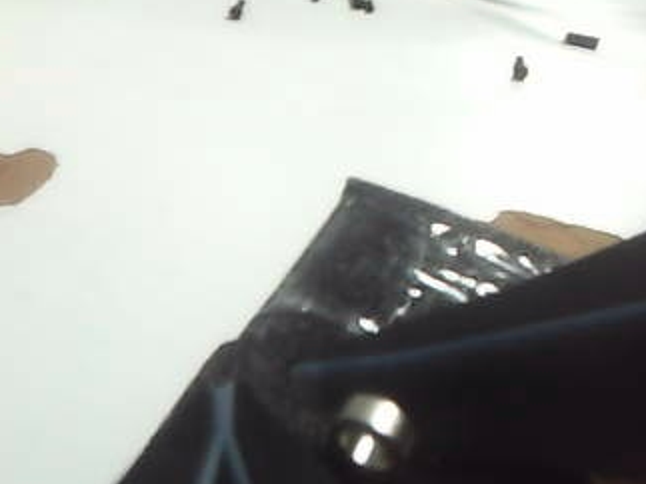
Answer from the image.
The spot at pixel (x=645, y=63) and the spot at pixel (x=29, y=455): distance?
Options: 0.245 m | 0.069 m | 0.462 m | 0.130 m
0.245 m
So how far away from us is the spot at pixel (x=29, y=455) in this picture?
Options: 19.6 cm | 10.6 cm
19.6 cm
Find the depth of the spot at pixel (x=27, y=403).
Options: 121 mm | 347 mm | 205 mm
205 mm
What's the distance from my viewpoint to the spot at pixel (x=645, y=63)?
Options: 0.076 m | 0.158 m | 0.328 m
0.328 m
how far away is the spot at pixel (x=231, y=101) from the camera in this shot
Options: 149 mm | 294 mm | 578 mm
294 mm
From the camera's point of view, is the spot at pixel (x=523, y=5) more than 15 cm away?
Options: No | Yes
Yes
